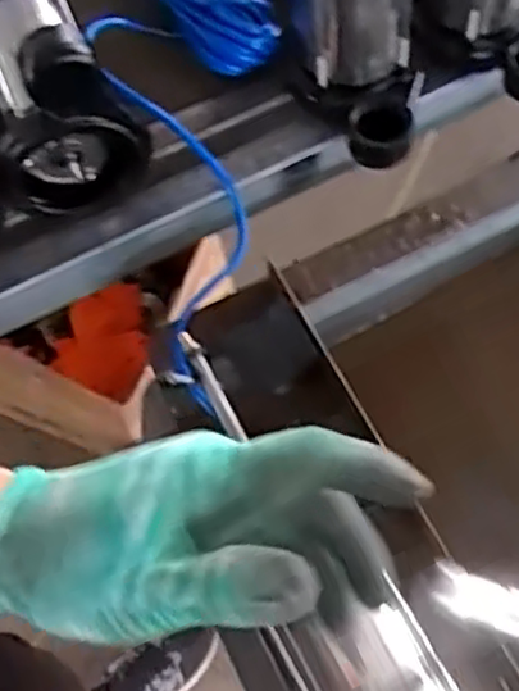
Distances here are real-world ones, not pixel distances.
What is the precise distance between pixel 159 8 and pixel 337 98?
284mm

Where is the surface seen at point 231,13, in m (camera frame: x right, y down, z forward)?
(-0.024, -0.298, 0.757)

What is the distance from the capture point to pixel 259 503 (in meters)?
0.33

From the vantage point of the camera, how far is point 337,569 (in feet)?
1.20

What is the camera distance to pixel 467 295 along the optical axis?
34.03 inches

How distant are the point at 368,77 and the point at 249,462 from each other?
509 millimetres

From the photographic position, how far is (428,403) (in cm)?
89.8

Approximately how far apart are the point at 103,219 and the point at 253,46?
0.686ft

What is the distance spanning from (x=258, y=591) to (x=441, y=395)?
631 millimetres

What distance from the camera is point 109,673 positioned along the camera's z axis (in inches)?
51.33

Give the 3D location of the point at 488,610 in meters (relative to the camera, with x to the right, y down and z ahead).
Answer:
(0.078, 0.089, 0.290)

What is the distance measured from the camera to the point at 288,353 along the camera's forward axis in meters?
0.66

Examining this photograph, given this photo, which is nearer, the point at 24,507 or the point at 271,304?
the point at 24,507

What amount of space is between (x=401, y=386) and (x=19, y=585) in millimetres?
619

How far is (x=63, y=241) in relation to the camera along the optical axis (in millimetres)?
745

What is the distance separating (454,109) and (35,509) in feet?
2.01

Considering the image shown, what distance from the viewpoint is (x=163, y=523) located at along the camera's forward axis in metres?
0.32

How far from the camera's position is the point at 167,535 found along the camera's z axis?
32.1 cm

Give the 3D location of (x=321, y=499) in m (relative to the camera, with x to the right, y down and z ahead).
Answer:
(0.025, 0.060, 0.340)
